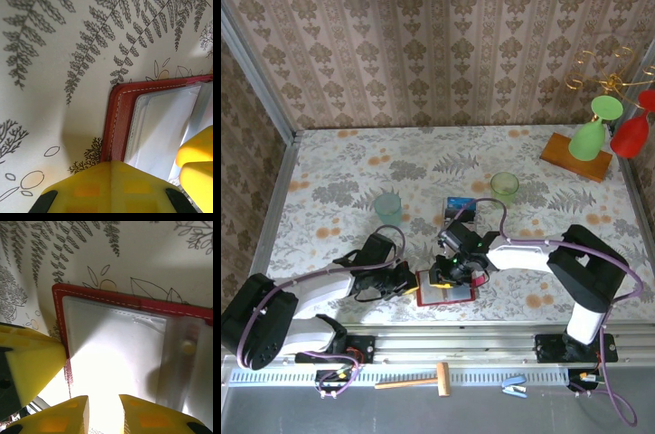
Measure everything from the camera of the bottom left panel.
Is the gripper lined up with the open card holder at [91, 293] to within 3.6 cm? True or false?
False.
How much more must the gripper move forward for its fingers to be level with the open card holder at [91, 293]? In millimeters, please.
25
